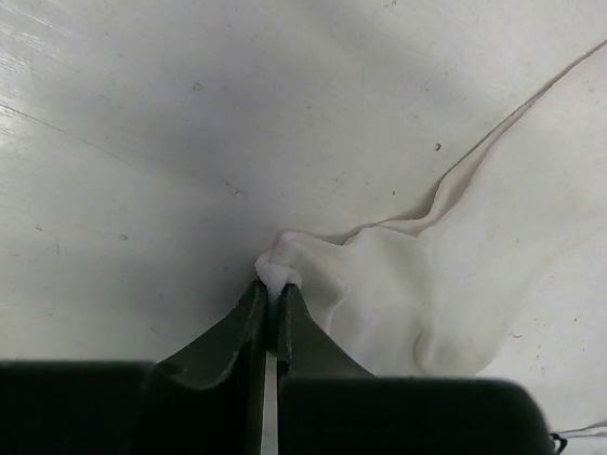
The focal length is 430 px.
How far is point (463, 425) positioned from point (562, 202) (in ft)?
0.652

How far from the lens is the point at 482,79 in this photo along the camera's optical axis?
0.493 feet

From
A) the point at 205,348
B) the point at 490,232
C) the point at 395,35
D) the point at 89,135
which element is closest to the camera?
the point at 205,348

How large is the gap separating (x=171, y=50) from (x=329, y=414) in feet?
0.337

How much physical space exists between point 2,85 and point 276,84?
2.66 inches

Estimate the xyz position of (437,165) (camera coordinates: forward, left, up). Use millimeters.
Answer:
(159, -50, 23)

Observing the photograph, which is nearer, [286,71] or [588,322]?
[286,71]

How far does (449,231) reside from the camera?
17.3 cm

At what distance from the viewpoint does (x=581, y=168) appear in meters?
0.192

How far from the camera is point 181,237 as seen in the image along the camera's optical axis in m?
0.131

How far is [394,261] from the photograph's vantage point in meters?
0.167

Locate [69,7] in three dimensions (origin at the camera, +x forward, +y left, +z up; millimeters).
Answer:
(95, 53, 50)

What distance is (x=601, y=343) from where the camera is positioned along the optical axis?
286mm

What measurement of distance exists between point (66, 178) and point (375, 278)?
0.112 meters

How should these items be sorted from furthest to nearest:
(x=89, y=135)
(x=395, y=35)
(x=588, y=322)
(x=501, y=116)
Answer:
(x=588, y=322)
(x=501, y=116)
(x=395, y=35)
(x=89, y=135)

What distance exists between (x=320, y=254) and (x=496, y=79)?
0.289 ft

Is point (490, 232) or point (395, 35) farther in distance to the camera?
point (490, 232)

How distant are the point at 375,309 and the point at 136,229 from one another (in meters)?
0.099

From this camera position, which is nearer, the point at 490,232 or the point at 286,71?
the point at 286,71

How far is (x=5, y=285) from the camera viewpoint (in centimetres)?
11.6

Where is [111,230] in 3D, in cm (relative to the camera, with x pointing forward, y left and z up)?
(12.1, 5.6, -0.1)

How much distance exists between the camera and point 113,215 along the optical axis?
0.120 meters

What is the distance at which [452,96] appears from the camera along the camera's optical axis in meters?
0.149
